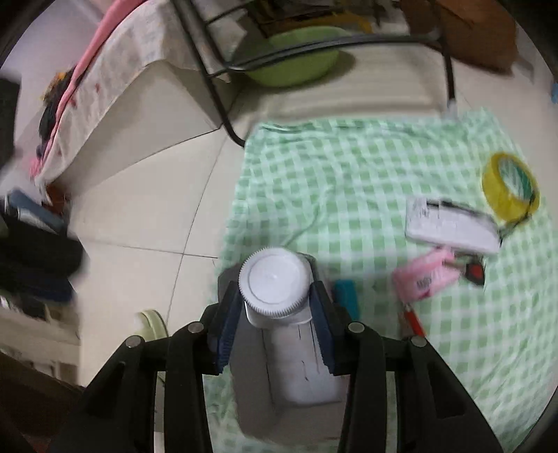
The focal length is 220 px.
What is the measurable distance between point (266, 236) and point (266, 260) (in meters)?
0.208

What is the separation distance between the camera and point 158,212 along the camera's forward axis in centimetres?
48.2

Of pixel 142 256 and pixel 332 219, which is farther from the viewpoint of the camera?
pixel 142 256

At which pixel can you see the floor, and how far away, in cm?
[146,195], 54.3 cm

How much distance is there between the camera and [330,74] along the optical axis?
0.473 metres

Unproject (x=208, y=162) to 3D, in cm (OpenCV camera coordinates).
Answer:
(-15.2, -17.7, 47.8)

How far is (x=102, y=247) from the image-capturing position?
568 millimetres

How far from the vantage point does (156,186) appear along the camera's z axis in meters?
0.540

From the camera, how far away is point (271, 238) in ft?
1.061

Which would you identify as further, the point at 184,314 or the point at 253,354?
the point at 184,314

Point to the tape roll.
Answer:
(511, 188)

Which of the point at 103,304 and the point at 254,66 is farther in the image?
the point at 103,304

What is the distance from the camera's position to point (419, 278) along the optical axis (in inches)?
8.12

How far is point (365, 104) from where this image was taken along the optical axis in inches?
14.80

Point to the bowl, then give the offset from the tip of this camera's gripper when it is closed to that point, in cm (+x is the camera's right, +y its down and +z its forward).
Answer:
[293,71], offset (5.3, -46.1, 30.4)

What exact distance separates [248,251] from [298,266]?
221 millimetres

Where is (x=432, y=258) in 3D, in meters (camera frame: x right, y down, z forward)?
(0.195, 0.026, 0.211)

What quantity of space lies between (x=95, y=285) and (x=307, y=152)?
28.18 inches

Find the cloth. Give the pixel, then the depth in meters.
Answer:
(349, 181), 0.308 meters

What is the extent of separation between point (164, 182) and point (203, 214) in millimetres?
225

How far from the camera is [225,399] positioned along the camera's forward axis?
9.59 inches
